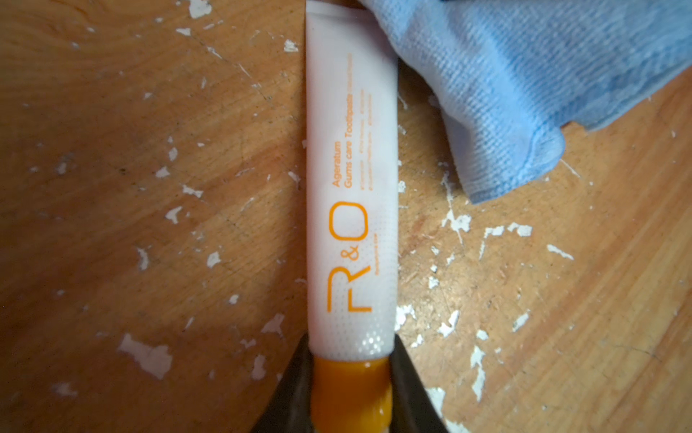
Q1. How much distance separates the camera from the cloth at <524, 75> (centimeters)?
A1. ~9.2 centimetres

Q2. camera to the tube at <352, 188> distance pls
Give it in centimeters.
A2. ~8.8 centimetres

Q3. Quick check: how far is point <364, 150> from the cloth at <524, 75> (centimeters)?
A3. ~6.6 centimetres

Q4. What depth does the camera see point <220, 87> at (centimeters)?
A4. ~10.7 centimetres

